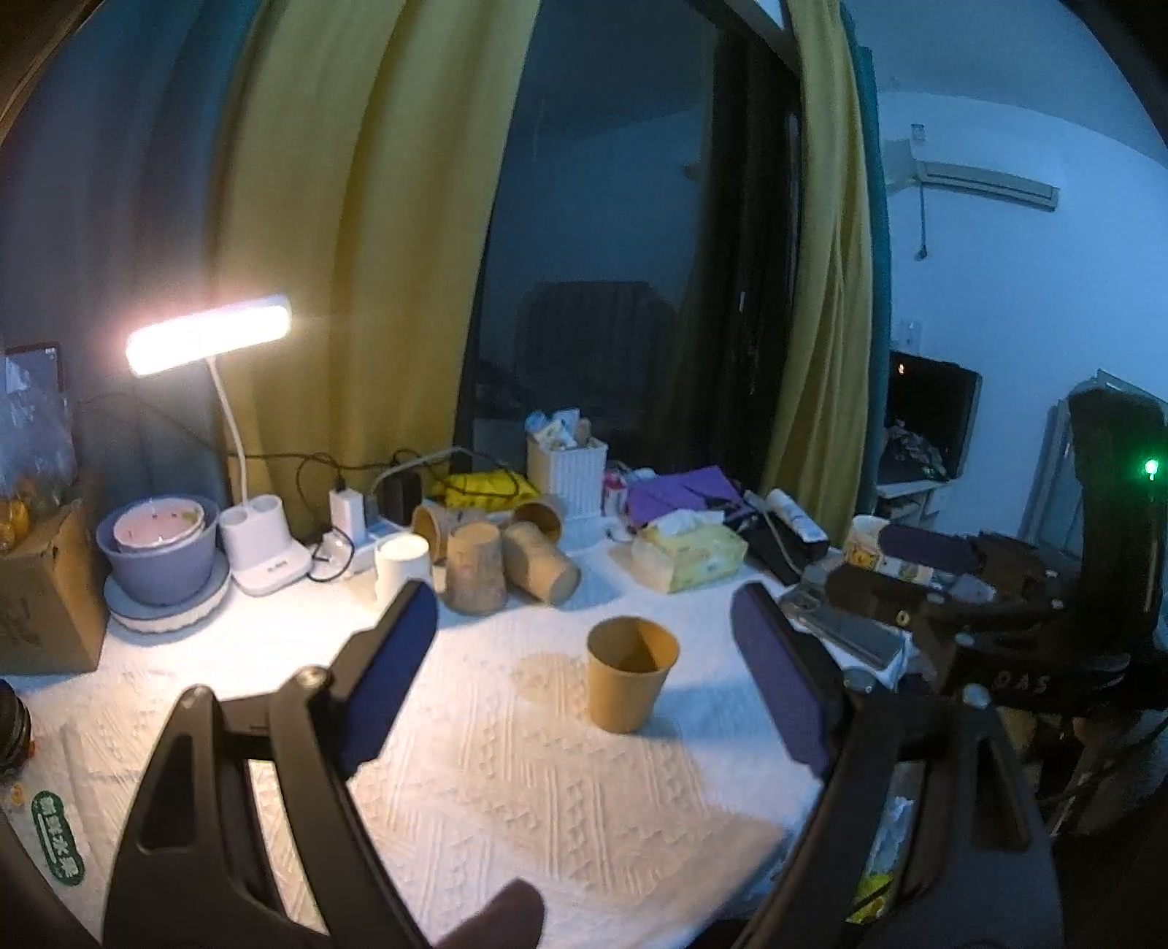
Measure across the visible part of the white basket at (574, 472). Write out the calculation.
Physical size ≈ 11.8 cm
Edge pixels: (527, 477), (603, 478)
Size in pixels = √((603 − 527)² + (478 − 477)²) = 76 px
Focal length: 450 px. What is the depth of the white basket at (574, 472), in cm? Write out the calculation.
Distance from the camera = focal length × physical size / size in pixels = 450 × 11.8 / 76 = 69.9 cm
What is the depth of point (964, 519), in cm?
141.7
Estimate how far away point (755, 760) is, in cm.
29.1
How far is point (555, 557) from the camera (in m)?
0.48
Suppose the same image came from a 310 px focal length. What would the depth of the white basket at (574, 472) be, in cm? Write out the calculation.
Distance from the camera = focal length × physical size / size in pixels = 310 × 11.8 / 76 = 48.1 cm
